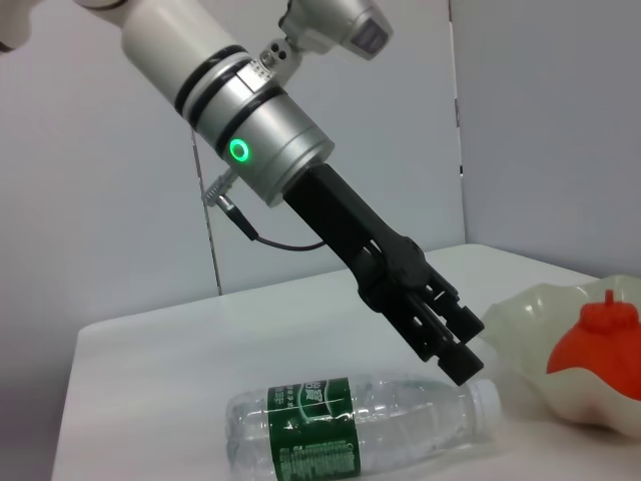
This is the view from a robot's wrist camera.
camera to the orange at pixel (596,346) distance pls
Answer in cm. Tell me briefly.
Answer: Roughly 41.2 centimeters.
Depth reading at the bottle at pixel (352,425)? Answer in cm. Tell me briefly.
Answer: About 38.1 centimeters.
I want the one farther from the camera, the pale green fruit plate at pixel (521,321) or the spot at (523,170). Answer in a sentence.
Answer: That's the spot at (523,170).
